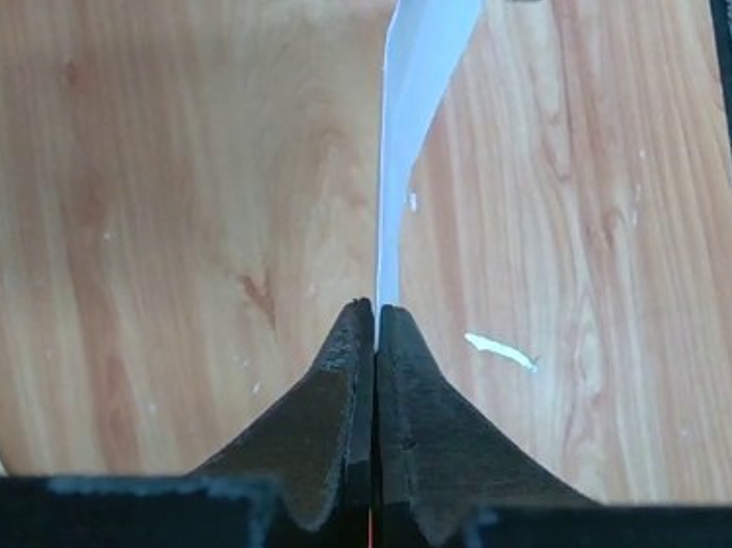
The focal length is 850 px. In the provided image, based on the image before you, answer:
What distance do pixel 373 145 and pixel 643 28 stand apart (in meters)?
0.123

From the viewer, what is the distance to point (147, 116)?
0.325 meters

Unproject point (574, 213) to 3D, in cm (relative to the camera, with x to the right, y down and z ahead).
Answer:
(8.6, -2.5, 34.4)

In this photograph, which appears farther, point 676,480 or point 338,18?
point 676,480

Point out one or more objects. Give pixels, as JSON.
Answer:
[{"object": "letter", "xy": [424, 43]}]

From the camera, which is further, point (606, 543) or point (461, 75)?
point (461, 75)

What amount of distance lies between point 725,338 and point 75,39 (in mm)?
290

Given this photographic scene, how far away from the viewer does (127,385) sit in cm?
33.1

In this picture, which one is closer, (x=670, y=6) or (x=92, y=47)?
(x=92, y=47)

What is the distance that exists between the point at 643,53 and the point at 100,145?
0.222 m

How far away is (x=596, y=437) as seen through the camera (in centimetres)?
35.1

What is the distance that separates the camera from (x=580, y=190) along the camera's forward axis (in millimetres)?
344

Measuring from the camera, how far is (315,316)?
33.6 centimetres

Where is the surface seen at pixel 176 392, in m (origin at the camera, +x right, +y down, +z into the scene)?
(-0.073, 0.046, 0.333)

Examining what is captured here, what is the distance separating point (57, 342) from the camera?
1.074ft

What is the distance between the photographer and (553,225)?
1.127ft

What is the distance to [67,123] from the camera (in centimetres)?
32.2

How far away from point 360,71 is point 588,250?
0.119 meters
